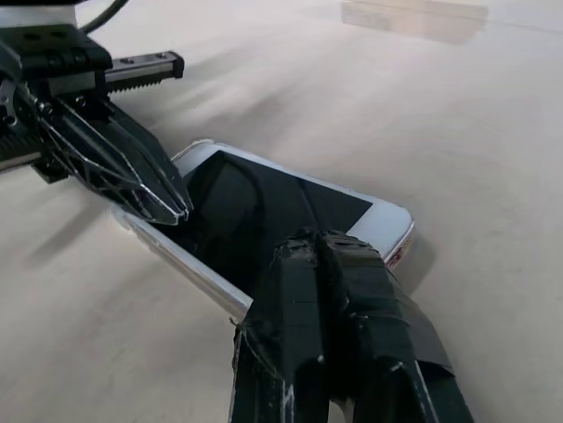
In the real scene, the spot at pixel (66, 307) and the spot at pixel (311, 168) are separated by 119 millimeters, point to point.
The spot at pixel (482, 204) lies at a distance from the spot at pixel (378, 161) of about 49 millimeters.
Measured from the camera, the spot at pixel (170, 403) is 106 millimeters away.
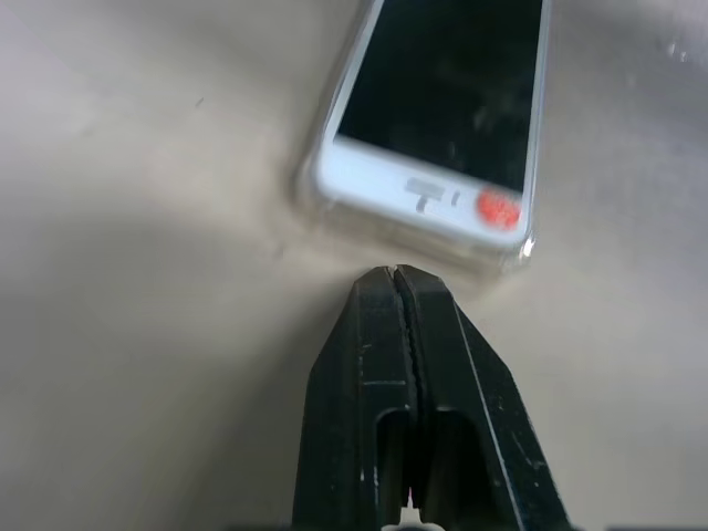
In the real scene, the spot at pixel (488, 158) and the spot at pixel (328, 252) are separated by 47 millimeters, point to point.
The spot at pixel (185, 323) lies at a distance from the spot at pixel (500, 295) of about 73 millimeters.
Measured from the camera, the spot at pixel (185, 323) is 90 millimeters away.
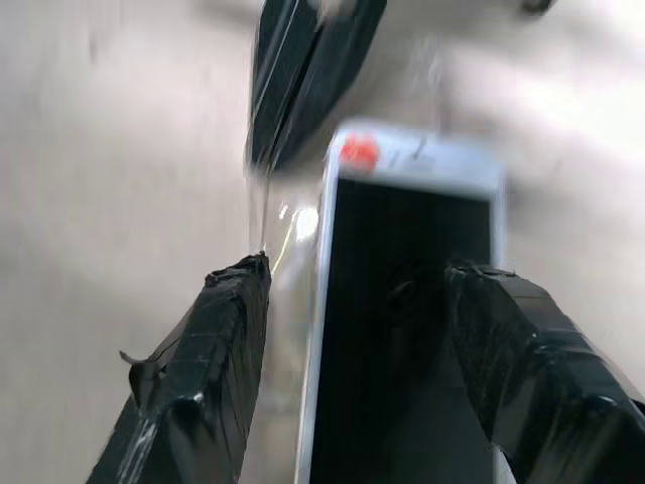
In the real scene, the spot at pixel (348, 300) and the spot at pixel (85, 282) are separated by 73 millimeters, point to point.
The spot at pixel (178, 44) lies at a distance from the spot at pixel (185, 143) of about 39 millimeters.
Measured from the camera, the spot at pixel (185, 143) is 127 millimeters away.
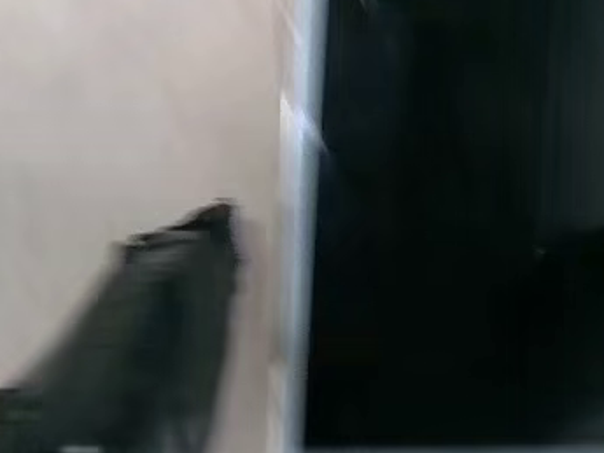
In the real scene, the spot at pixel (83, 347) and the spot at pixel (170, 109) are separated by 51 millimeters, point to point.
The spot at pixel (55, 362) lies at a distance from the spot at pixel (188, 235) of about 28 millimeters.
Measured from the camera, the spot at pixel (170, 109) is 109 millimeters away.
